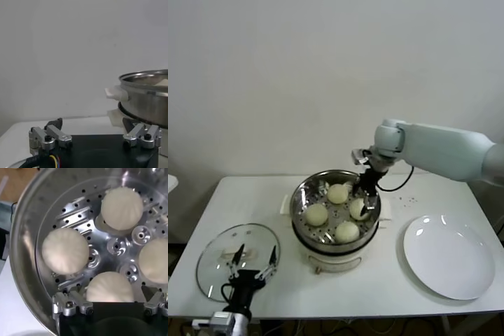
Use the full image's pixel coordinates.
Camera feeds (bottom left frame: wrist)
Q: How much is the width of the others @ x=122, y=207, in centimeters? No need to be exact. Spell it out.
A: seven centimetres
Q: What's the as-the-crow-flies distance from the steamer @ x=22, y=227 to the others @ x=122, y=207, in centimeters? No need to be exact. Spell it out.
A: fifteen centimetres
